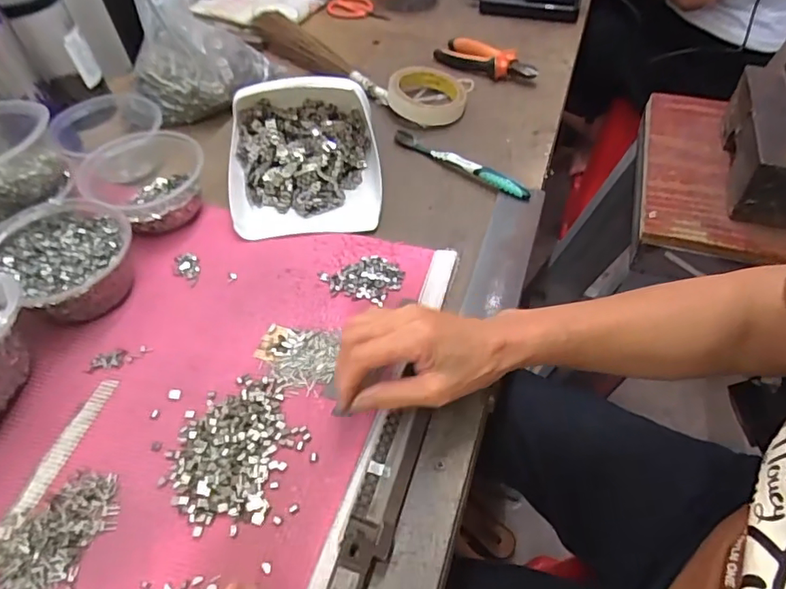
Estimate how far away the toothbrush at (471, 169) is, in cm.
60.4
